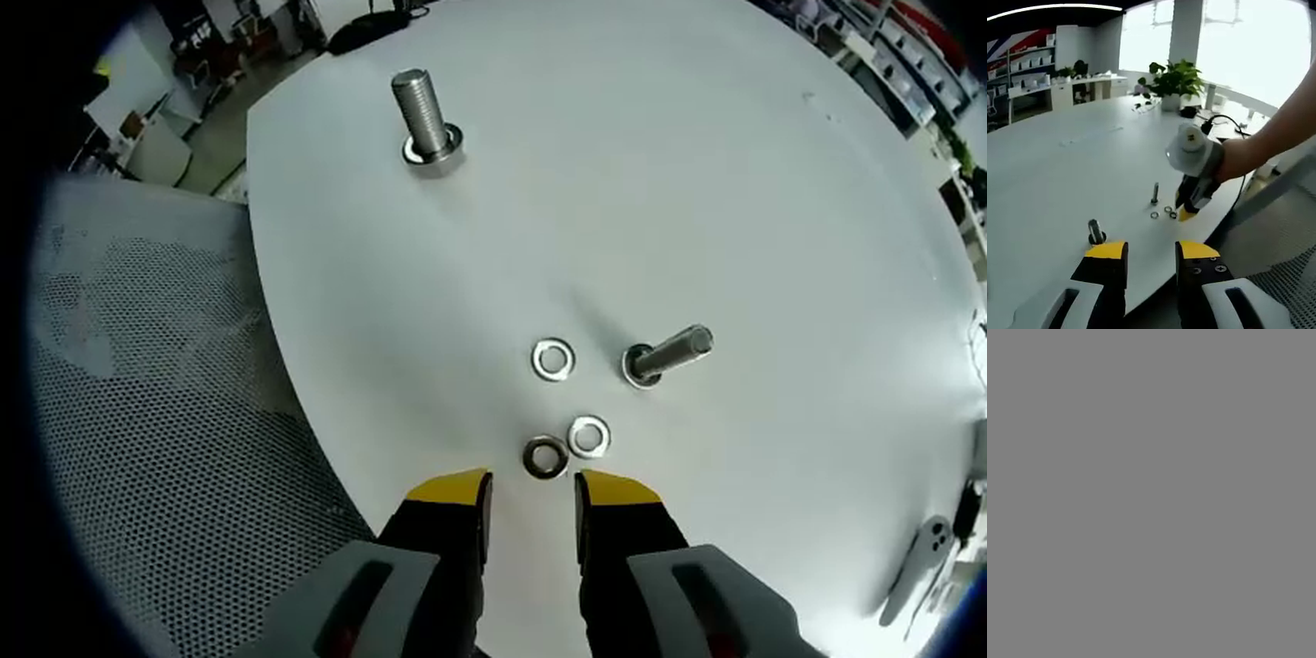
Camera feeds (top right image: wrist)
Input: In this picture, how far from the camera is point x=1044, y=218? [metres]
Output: Maybe 0.315 m.
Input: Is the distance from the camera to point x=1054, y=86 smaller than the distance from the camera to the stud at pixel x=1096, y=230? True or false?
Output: False.
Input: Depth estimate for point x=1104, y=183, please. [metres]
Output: I'd estimate 0.439 m.
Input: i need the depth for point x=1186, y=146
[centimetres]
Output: Somewhere near 22.4 cm.
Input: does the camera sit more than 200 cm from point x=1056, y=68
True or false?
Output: True.
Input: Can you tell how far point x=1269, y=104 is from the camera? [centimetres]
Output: Estimated at 195.2 cm.
